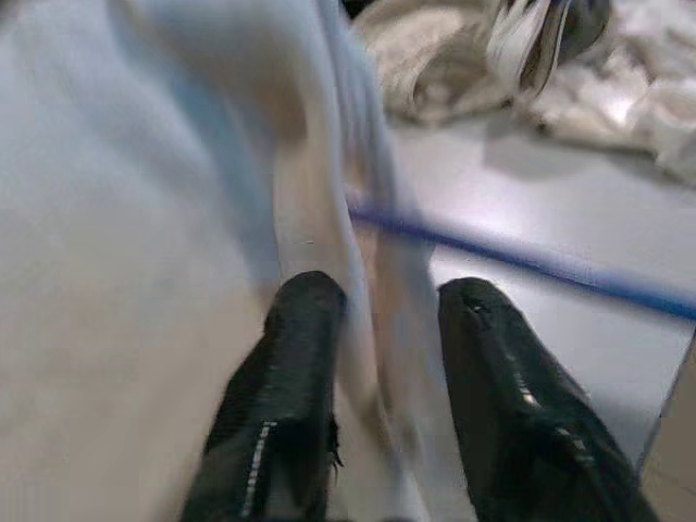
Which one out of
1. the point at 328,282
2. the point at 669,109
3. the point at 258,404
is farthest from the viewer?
the point at 669,109

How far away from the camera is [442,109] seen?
509mm

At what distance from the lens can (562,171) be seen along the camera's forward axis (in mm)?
390

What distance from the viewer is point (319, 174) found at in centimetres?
10.3

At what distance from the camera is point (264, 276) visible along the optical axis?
11.9 centimetres

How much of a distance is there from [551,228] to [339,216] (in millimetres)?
283

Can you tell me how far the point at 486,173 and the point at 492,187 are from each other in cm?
2.5

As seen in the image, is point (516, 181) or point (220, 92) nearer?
point (220, 92)

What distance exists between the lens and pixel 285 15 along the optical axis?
0.092m

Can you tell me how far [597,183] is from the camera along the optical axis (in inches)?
14.56

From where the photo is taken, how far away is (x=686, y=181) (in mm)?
356

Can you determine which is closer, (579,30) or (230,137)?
(230,137)

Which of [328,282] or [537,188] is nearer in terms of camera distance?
[328,282]

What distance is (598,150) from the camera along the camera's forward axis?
15.96 inches

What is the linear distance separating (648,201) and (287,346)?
376mm

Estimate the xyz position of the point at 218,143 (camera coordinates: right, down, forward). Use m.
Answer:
(-0.035, -0.032, 0.116)

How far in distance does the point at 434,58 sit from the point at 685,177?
0.958ft

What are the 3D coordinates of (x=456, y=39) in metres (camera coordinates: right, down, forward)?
(0.124, -0.264, 0.507)

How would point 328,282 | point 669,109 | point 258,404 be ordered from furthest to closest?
point 669,109 → point 328,282 → point 258,404

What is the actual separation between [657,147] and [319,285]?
0.413 meters

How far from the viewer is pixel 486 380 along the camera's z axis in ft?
0.219

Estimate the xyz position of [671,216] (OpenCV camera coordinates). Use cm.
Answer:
(24.3, -3.7, 32.8)

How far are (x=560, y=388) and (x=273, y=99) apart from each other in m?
0.087
